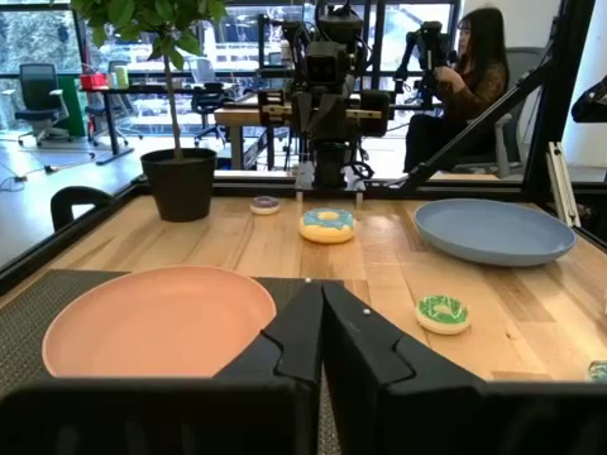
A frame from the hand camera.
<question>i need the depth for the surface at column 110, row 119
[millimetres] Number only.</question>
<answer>4166</answer>
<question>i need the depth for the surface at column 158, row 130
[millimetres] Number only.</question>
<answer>4535</answer>
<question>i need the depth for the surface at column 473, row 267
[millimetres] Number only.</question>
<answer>510</answer>
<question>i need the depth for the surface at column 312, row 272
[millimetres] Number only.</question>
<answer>493</answer>
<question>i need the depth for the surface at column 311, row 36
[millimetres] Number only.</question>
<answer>625</answer>
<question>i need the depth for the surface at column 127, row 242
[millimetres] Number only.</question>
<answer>561</answer>
